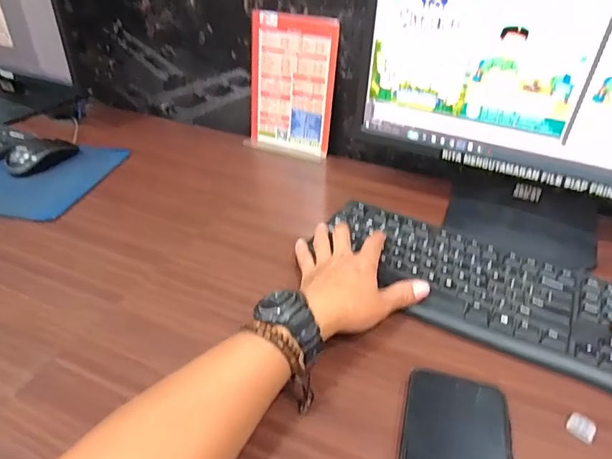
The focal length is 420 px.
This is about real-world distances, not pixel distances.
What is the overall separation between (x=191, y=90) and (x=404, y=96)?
0.458 metres

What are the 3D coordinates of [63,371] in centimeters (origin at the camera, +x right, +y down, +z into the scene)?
(-21.6, 12.7, 38.5)

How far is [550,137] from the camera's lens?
0.492 meters

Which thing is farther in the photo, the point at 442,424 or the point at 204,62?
the point at 204,62

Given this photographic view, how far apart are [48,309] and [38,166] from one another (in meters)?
0.273

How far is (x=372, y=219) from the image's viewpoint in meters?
0.541

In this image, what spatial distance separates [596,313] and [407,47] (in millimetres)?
371

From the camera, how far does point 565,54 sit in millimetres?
447

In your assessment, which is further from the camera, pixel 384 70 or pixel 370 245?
pixel 384 70

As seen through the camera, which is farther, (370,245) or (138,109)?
(138,109)

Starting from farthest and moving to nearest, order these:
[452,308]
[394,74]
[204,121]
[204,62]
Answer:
[204,121], [204,62], [394,74], [452,308]

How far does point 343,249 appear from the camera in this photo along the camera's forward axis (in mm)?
443

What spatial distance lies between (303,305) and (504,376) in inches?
7.67

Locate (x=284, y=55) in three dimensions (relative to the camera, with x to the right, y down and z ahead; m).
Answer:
(-0.035, -0.287, 0.695)

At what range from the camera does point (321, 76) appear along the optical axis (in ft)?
2.240

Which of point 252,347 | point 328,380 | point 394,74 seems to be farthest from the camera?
point 394,74

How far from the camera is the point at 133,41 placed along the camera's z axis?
32.61 inches

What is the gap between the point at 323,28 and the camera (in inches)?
25.62

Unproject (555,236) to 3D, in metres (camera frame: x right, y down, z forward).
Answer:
(0.323, 0.009, 0.528)

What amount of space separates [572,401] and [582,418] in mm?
15

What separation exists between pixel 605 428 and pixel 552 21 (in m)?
0.401

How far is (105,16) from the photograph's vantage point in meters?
0.820

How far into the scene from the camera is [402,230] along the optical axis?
1.706 feet
